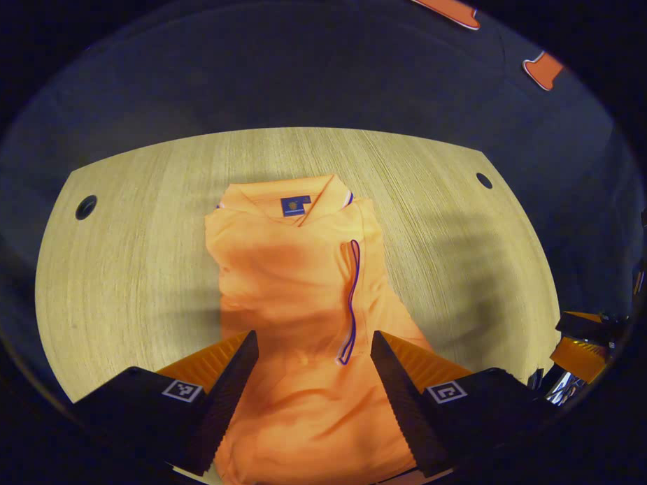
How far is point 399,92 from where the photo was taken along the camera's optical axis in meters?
0.299

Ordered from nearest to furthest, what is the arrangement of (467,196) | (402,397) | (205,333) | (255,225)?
(402,397) < (205,333) < (255,225) < (467,196)

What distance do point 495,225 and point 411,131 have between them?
30.2 centimetres

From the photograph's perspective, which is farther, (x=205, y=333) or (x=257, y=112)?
(x=257, y=112)

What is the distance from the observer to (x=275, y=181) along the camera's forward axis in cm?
31.2

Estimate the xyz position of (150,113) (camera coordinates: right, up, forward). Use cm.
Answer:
(-29.6, 25.9, 23.4)

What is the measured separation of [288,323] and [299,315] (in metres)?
0.015

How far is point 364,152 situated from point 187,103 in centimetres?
34.4

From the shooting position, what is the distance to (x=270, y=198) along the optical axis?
29.9 cm

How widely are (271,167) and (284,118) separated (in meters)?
0.135

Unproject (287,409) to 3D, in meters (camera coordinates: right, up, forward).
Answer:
(-0.036, -0.203, 0.173)

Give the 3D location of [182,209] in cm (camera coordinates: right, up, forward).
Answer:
(-20.5, 5.6, 27.8)

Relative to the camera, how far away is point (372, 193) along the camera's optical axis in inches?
13.43

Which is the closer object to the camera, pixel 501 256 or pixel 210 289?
pixel 210 289

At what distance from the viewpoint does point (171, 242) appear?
251 millimetres

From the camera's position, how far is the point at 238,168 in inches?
12.86

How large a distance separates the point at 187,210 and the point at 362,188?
0.886 feet

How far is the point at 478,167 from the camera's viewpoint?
45.6cm

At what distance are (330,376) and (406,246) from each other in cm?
21.7

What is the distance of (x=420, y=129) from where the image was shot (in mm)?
422

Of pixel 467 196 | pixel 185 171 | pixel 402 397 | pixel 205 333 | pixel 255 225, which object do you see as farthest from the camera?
pixel 467 196

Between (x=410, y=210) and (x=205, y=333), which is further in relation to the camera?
(x=410, y=210)

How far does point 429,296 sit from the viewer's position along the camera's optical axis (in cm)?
27.1
